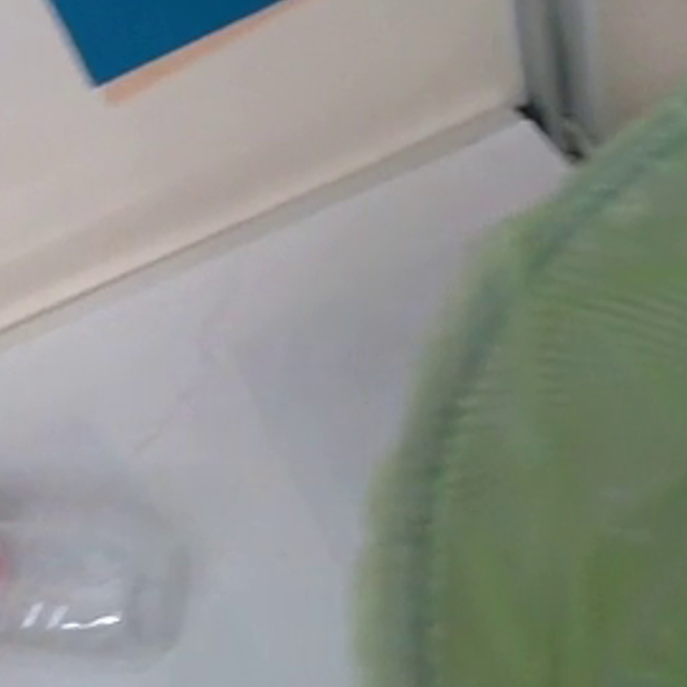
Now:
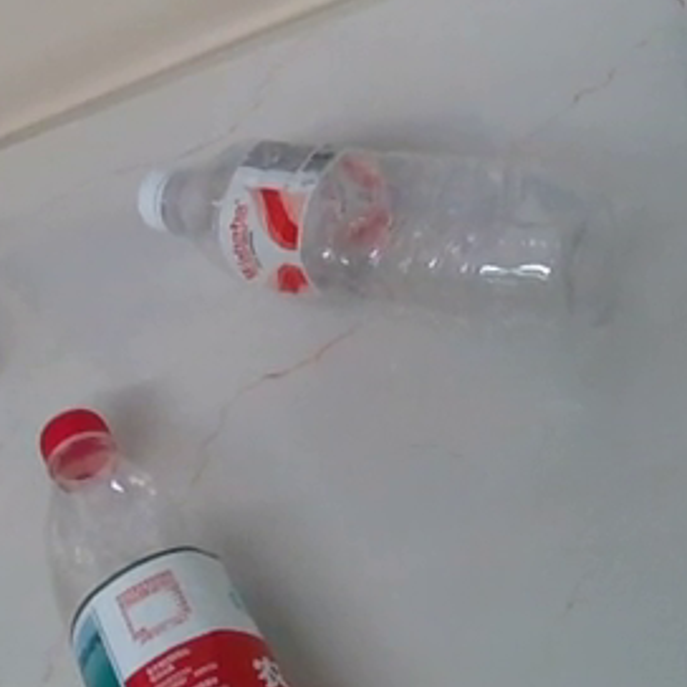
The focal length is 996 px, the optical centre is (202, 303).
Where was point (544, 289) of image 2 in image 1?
[117, 631]
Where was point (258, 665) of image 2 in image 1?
out of view
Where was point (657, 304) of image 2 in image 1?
[212, 622]
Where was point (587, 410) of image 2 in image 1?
out of view
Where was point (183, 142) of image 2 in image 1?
out of view
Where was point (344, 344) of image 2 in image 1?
out of view
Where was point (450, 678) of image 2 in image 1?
out of view
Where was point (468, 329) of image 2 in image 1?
[72, 663]
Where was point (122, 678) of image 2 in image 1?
out of view
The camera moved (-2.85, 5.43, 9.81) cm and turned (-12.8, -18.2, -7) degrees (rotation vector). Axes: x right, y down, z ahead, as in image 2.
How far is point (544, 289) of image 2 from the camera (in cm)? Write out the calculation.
In image 1: (117, 631)
Lens distortion: small
Without the rotation = (117, 631) rotated by (12.8, 18.2, 7) degrees = (410, 407)
Parallax in x = 410 - 544 = -134 px
Pixels from centre = 410 - 202 = 208 px
Depth = (focal length * move right - pixels from centre * move ahead) / parallax = (996 * (-2.85) - 208 * 9.81) / (-134) = (-2838.6 - 2040.48) / (-134) = -4879.08 / (-134) = 36.4 cm
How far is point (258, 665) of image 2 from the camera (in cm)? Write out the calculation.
In image 1: out of view, so can't triangulate
Depth by eye: about 33.2 cm
